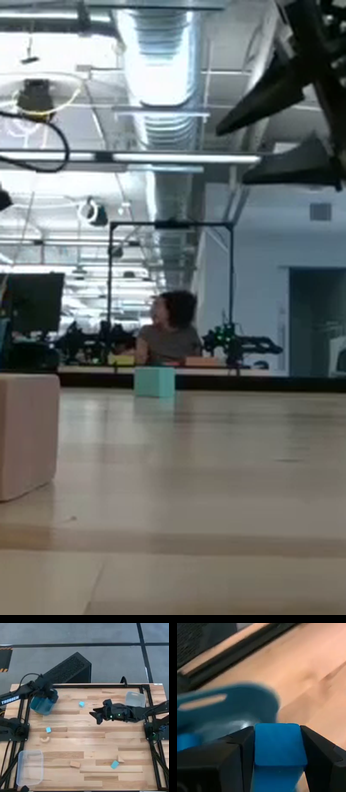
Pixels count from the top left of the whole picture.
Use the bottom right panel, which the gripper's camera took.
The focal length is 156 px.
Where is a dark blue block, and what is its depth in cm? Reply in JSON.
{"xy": [279, 746], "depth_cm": 8.9}
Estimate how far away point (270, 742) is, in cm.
9.1
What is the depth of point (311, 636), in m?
0.255
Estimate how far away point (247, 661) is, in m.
0.238
